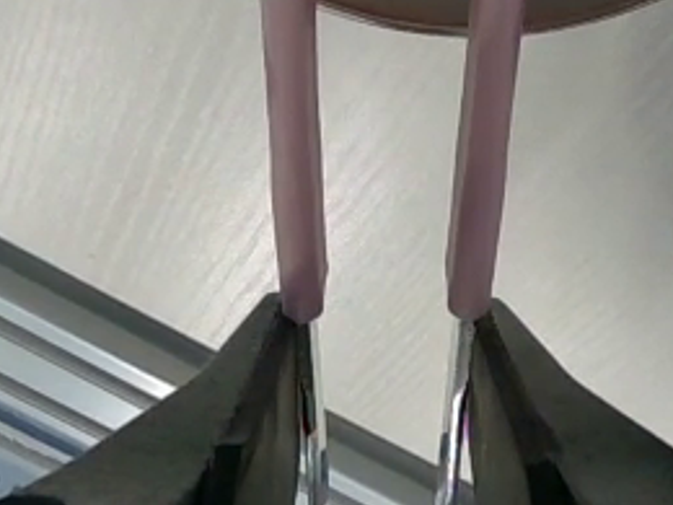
<question>I'd like to know the distance between the point at (242, 441) and the point at (32, 361). Measure in cm.</question>
<answer>25 cm.</answer>
<question>I'd like to know the distance between the point at (430, 384) and the point at (658, 156). Measure in cm.</question>
<answer>10 cm.</answer>
<question>I'd like to know the distance between the point at (581, 299) and the point at (420, 68). Measure in cm.</question>
<answer>7 cm.</answer>
